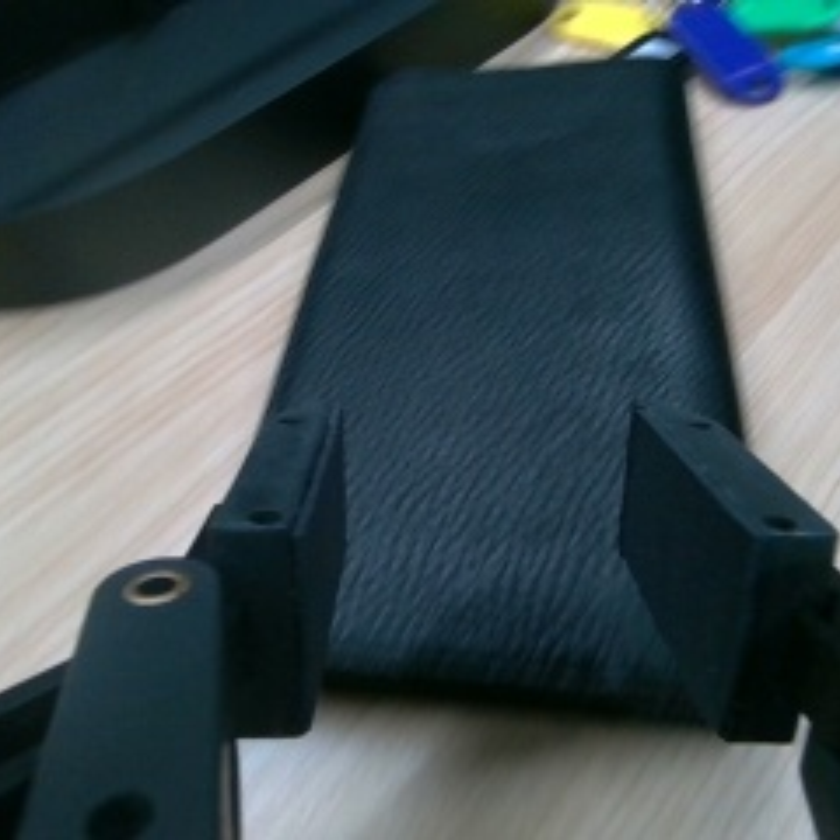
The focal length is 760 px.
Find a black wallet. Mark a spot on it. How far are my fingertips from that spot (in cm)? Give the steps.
Where the fingertips would meet: at (478, 471), depth: about 11.4 cm
Black wallet: at (512, 306), depth: about 17.4 cm
Forward = object depth - fingertip depth = 17.4 - 11.4 = 6.0 cm
Right of the fingertips: about 1.3 cm
Down from the fingertips: about -3.4 cm
Distance = sqrt(forward^2 + right^2 + down^2) = sqrt(6.0^2 + 1.3^2 + (-3.4)^2) = 7.0 cm
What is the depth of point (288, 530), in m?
0.073
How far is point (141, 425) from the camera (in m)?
0.184
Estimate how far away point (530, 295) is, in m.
0.175
